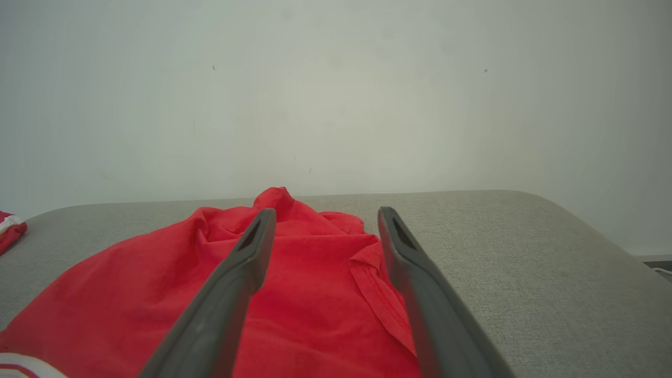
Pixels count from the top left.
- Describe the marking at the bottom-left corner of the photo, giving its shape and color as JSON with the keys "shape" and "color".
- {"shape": "curved band", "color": "white"}
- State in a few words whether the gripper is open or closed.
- Open
- Determine whether the red cloth at (315, 284) is positioned at a distance of less than 40 centimetres from the camera.
- Yes
- Is the spot at pixel (381, 177) nearer to the point the photo was taken from than the spot at pixel (391, 344)?
- No
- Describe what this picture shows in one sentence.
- Two dark gripper fingers reach over a rumpled red cloth spread on a grey surface in front of a plain pale wall.
